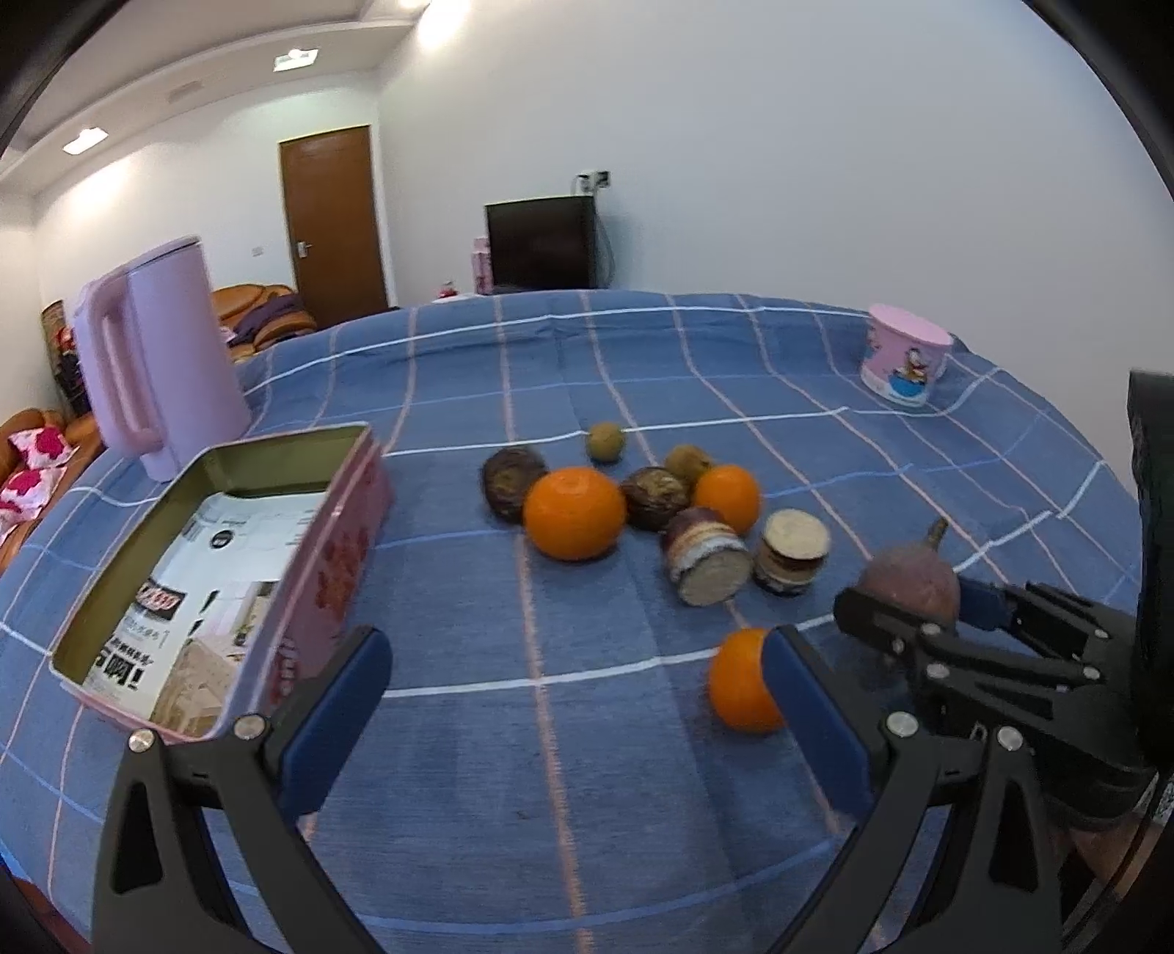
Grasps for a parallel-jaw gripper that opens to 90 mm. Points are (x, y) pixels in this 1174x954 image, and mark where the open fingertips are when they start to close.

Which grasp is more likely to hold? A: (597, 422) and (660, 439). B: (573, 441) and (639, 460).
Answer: B

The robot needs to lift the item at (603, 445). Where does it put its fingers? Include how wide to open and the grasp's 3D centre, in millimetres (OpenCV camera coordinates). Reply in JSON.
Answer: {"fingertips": [[569, 450], [643, 451]], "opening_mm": 47, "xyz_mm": [20, -32, 283]}

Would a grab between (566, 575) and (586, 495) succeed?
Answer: Yes

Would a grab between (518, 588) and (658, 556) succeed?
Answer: No

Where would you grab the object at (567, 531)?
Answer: [[509, 540], [638, 517]]

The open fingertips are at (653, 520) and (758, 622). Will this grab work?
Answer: Yes

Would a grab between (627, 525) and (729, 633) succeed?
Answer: No

